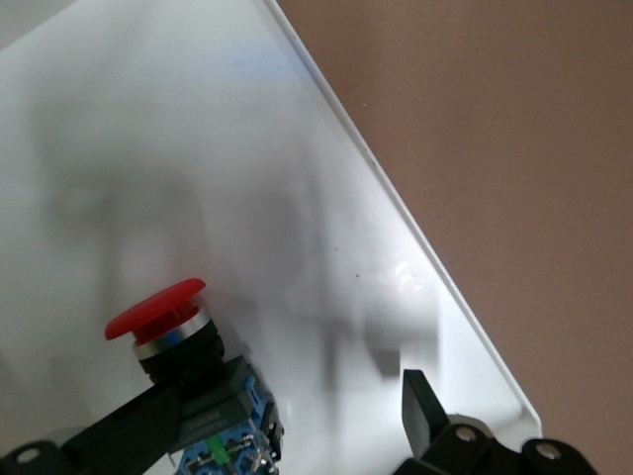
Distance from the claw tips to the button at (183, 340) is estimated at 5.3 cm.
